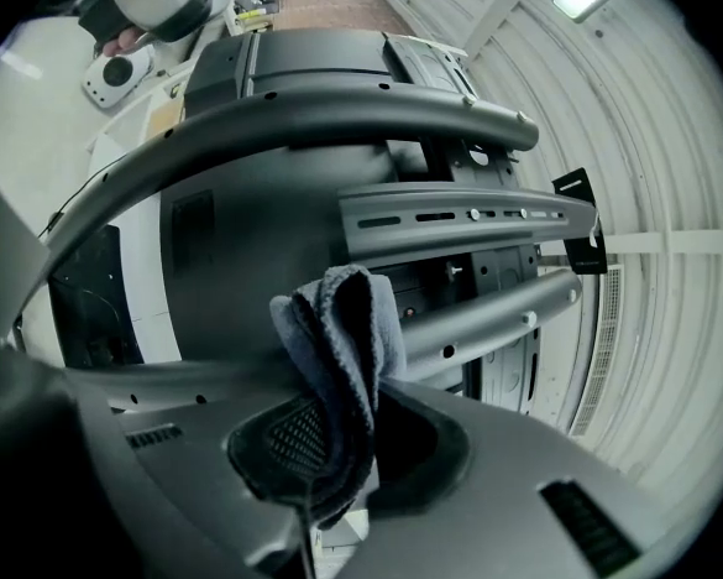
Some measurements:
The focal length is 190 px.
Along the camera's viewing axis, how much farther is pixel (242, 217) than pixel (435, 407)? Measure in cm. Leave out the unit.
10.6
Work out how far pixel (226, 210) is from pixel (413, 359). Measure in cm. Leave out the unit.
23.4
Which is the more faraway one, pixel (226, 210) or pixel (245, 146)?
pixel (226, 210)
